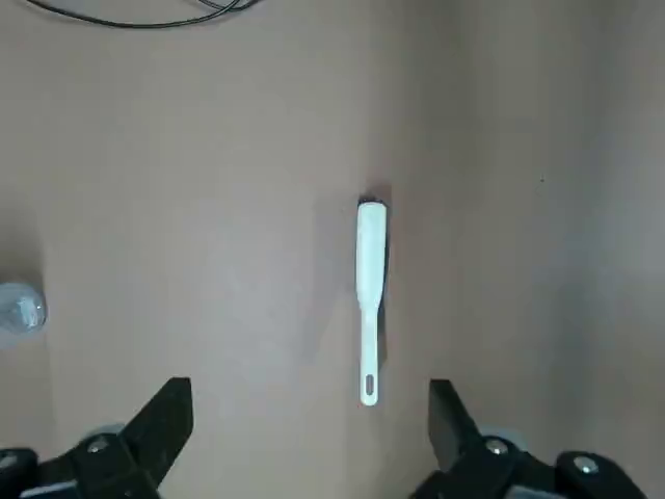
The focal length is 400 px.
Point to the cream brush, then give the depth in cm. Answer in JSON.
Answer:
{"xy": [371, 270], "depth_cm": 55.1}

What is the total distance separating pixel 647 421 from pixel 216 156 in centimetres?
79.0

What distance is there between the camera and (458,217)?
23.58 inches

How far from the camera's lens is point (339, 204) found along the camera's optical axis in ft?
1.959

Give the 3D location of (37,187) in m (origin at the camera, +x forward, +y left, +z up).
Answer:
(0.594, 0.441, 0.101)

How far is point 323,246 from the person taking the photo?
60.5cm

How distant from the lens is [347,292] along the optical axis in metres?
0.614

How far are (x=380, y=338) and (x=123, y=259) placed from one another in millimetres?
411

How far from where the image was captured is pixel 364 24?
0.565 m

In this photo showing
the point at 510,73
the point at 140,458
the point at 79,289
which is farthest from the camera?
the point at 79,289

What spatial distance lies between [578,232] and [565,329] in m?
0.150

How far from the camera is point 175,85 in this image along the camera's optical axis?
22.68 inches

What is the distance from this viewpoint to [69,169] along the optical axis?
23.27 inches

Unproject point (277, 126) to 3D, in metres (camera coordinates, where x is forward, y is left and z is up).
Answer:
(0.583, 0.082, 0.187)

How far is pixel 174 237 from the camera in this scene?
1.982 feet

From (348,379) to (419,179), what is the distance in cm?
32.6

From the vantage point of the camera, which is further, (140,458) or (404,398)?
(404,398)

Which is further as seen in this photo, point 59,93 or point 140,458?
point 59,93
